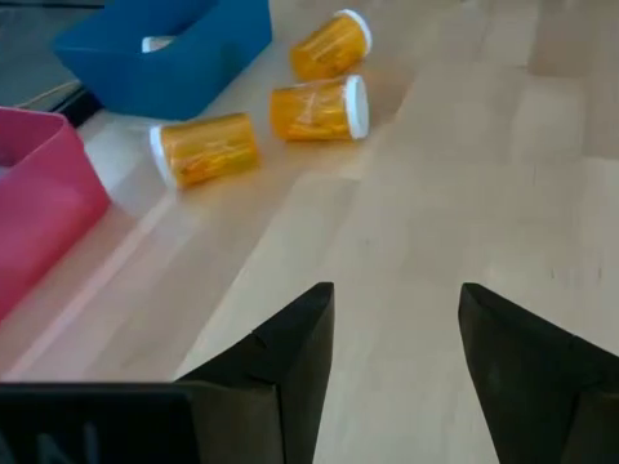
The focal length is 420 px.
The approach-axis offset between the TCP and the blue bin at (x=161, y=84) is 27.5 cm.
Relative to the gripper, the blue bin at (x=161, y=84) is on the left.
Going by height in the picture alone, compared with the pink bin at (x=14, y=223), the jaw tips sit lower.
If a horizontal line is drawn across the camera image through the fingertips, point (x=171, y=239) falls above it.
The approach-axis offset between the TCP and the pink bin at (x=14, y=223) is 13.8 cm.
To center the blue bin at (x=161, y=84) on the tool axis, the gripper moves 17.6 cm to the left and 5.8 cm up.
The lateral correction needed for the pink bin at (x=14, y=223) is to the left.
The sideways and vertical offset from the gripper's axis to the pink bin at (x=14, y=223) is 21.6 cm to the left and 2.1 cm down.
